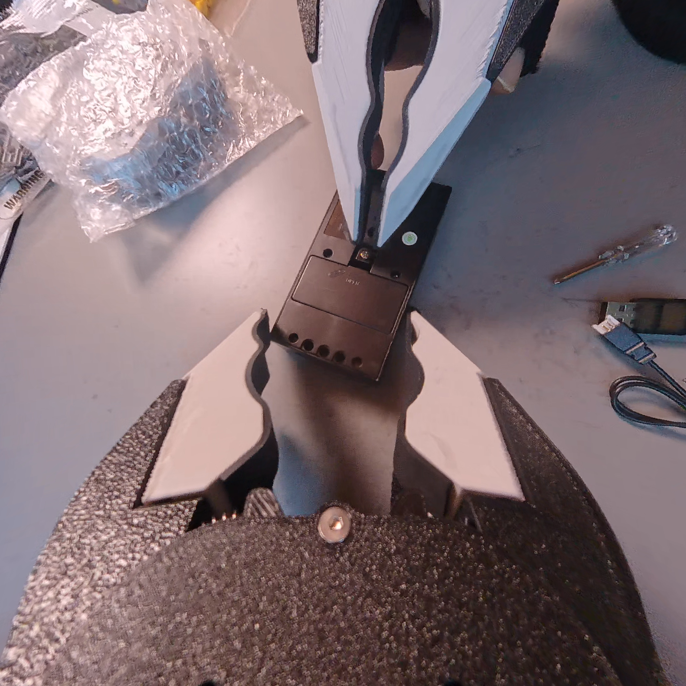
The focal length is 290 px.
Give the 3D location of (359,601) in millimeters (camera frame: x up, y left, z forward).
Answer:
(-39, -3, 43)

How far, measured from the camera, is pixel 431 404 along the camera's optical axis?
0.272ft

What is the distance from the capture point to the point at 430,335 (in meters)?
0.11

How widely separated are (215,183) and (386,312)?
148 millimetres

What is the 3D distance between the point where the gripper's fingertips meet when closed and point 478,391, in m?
0.08

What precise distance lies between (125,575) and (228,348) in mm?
67

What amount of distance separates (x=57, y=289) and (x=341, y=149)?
20.1cm

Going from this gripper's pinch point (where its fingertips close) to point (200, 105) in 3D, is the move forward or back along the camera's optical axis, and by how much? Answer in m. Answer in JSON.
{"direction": "forward", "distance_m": 0.021}

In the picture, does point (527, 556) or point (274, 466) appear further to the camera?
point (274, 466)

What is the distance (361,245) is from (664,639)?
0.21 m

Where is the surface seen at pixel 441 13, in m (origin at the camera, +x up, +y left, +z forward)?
(0.102, -0.031, 0.089)

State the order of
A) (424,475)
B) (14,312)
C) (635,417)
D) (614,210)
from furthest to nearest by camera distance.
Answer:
(14,312) → (614,210) → (635,417) → (424,475)

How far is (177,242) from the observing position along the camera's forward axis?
7.23 inches

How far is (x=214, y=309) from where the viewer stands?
0.17 meters

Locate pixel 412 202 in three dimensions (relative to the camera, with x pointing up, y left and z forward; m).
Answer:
(0.058, -0.029, 0.119)

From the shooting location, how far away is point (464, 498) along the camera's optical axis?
0.06 meters

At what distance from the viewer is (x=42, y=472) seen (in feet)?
0.52

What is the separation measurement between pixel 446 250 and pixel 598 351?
8.9 cm

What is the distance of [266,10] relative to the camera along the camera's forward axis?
221 millimetres

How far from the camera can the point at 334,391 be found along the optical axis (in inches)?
5.94

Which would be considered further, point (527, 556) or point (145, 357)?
point (145, 357)

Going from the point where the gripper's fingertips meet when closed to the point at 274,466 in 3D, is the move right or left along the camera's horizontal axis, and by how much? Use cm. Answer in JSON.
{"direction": "left", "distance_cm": 1.8}

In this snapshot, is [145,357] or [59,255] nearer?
[145,357]

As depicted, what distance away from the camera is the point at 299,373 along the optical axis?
0.15m

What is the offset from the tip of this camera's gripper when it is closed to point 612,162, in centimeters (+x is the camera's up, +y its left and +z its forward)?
(8.7, -15.1, 0.8)

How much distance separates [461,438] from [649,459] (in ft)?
0.40

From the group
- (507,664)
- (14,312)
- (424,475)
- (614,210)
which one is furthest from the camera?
(14,312)
